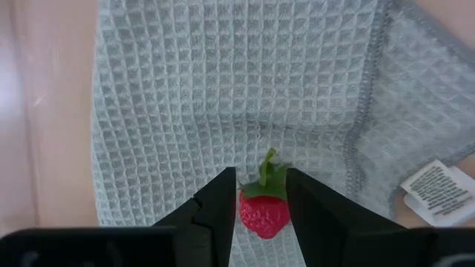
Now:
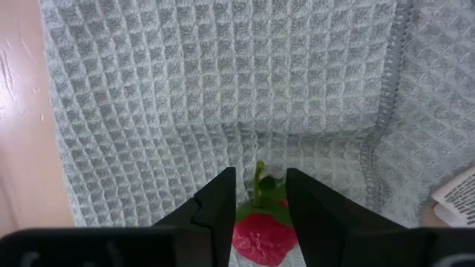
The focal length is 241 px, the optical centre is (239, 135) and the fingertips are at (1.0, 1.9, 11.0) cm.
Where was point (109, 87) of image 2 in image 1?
[142, 80]
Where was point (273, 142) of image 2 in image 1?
[272, 133]
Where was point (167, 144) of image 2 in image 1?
[184, 130]
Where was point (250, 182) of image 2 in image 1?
[251, 166]
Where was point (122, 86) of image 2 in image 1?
[153, 79]
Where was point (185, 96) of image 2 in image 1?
[204, 90]
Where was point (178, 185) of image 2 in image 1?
[189, 168]
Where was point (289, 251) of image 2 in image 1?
[283, 226]
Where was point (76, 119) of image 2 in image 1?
[111, 104]
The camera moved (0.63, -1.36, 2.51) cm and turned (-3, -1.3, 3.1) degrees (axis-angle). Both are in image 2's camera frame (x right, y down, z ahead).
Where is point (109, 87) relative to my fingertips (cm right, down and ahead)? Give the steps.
In image 1: (142, 80)
Lens distortion: small
Without the rotation = (142, 80) rotated by (3, 1.3, -3.1) degrees = (144, 72)
Shift in x = 144 - 109 = 35 px
Pixels from centre = 144 - 239 = -95 px
Depth = (focal length * move right - pixels from centre * move ahead) / shift = (241 * 0.63 - (-95) * 2.51) / 35 = (151.83 - (-238.45)) / 35 = 390.28 / 35 = 11.2 cm
Right of the camera = (x - centre x) * depth / focal length = (109 - 239) * 11.2 / 241 = -6.0 cm
Down from the camera = (y - centre y) * depth / focal length = (87 - 135) * 11.2 / 241 = -2.2 cm
Offset = (right, down, depth) - fingertips = (-6.0, -2.2, 11.2) - (1.0, 1.9, 11.0) = (-7.0, -4.1, 0.2) cm
Between the fingers? no
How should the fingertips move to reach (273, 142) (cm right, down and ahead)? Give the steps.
In image 1: (272, 133)
Lens distortion: small
Without the rotation = (272, 133) rotated by (3, 1.3, -3.1) degrees = (277, 118)
Shift in y = 118 - 142 = -24 px
Pixels from centre = 118 - 135 = -17 px
Depth = (focal length * move down - pixels from centre * move ahead) / shift = (241 * (-1.36) - (-17) * 2.51) / (-24) = (-327.76 - (-42.67)) / (-24) = -285.09 / (-24) = 11.9 cm
Right of the camera = (x - centre x) * depth / focal length = (273 - 239) * 11.9 / 241 = 1.7 cm
Down from the camera = (y - centre y) * depth / focal length = (142 - 135) * 11.9 / 241 = 0.3 cm
Offset = (right, down, depth) - fingertips = (1.7, 0.3, 11.9) - (1.0, 1.9, 11.0) = (0.7, -1.6, 0.9) cm
Between the fingers? maybe
